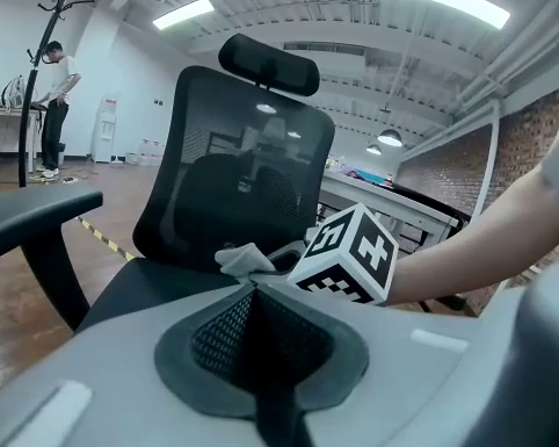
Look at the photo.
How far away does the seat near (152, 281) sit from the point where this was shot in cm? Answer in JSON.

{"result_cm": 28.9}

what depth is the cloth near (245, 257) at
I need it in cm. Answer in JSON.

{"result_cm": 25.1}

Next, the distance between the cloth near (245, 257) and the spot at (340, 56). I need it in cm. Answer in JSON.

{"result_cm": 327.4}

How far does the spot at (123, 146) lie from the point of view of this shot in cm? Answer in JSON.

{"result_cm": 223.8}

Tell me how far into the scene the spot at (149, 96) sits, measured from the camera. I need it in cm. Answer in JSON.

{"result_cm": 224.4}

